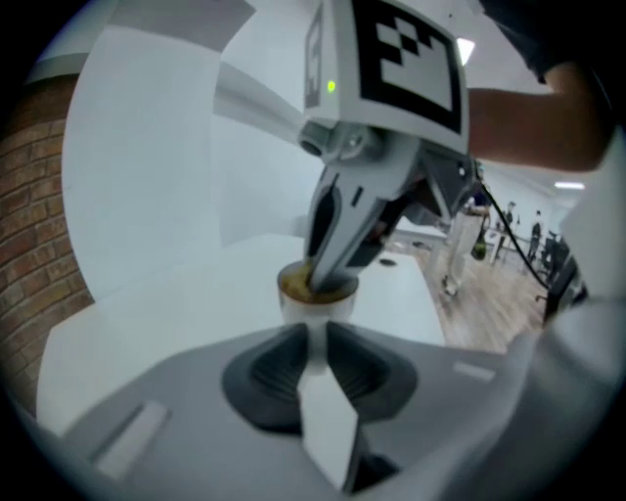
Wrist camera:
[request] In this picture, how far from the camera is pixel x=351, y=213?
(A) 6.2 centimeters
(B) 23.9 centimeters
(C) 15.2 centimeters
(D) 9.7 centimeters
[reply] (D) 9.7 centimeters
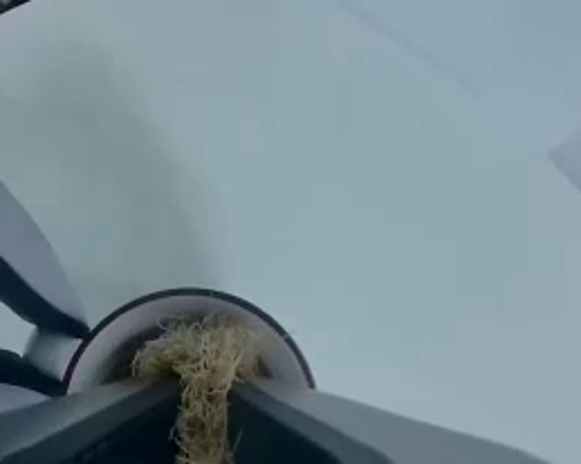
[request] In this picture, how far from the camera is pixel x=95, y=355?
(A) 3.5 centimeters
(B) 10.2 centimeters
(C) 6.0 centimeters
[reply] (B) 10.2 centimeters
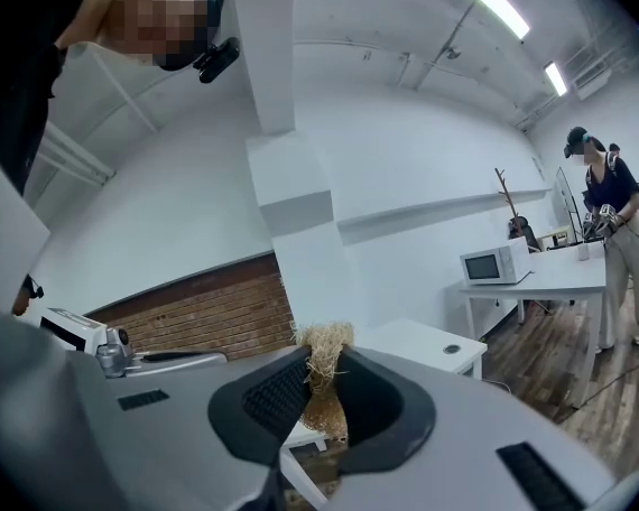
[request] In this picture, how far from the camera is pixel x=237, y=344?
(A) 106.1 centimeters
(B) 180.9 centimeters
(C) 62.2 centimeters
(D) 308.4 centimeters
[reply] (A) 106.1 centimeters
